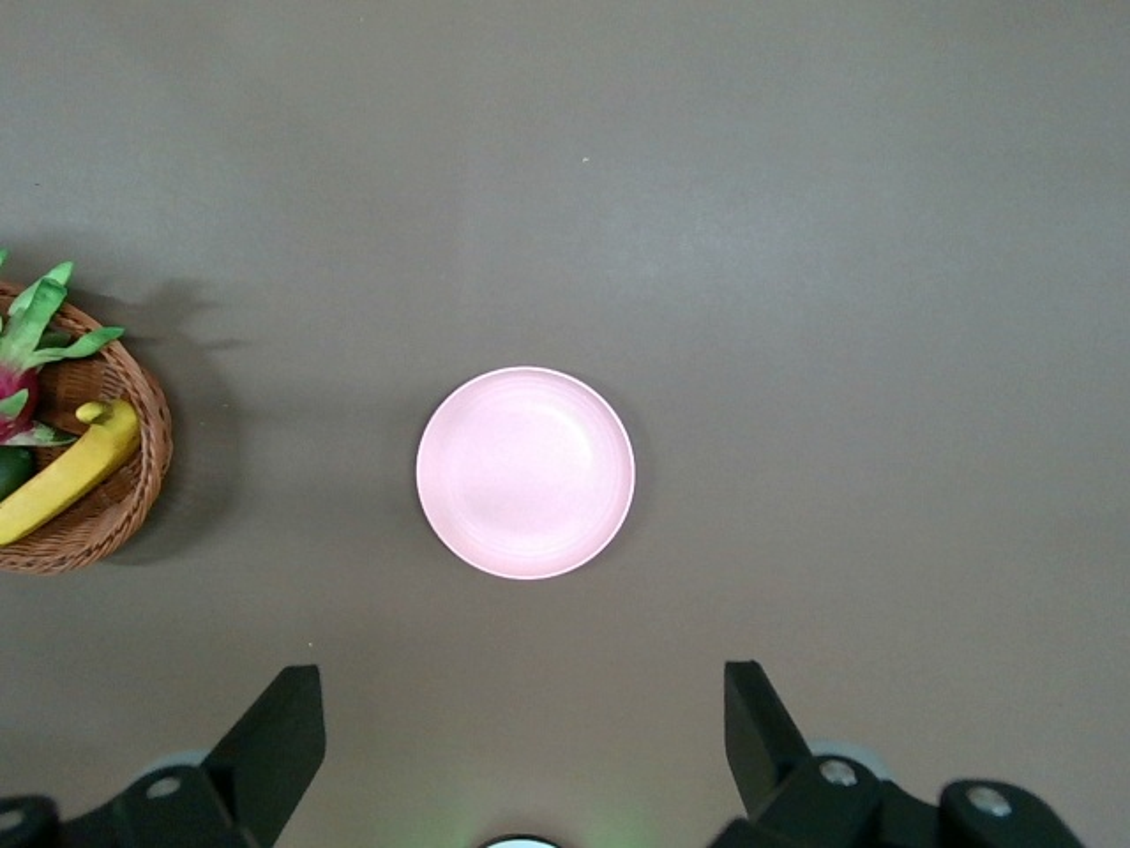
> how wide would u say the pink plate is
Give it in centimetres. A rough figure will do. Answer in a sentence.
I'd put it at 20 cm.
